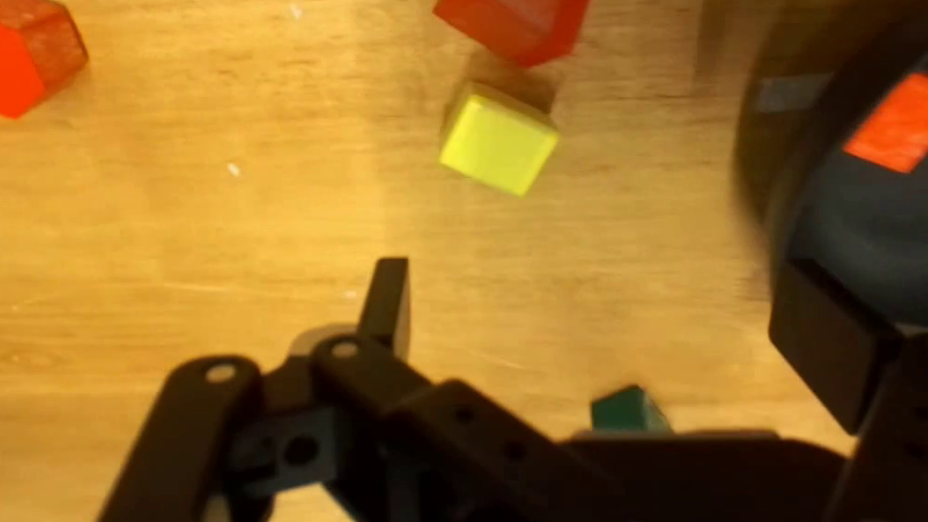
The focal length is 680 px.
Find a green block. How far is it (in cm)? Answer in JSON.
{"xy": [624, 412], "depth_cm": 32.4}
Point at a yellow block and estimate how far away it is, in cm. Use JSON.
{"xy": [500, 133], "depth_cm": 22.7}
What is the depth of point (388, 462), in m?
0.10
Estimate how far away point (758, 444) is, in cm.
9.4
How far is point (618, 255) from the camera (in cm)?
29.0
